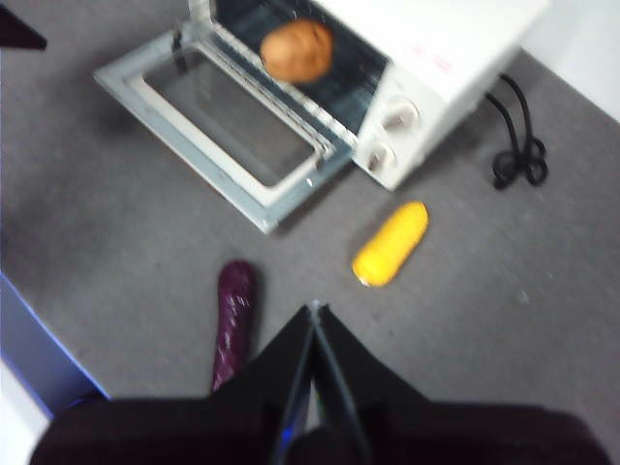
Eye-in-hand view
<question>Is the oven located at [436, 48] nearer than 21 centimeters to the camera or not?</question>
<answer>No</answer>
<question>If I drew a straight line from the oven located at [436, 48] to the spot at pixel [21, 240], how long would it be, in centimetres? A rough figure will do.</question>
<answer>48</answer>
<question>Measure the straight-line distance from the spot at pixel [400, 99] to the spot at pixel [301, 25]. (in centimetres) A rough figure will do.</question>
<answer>15</answer>
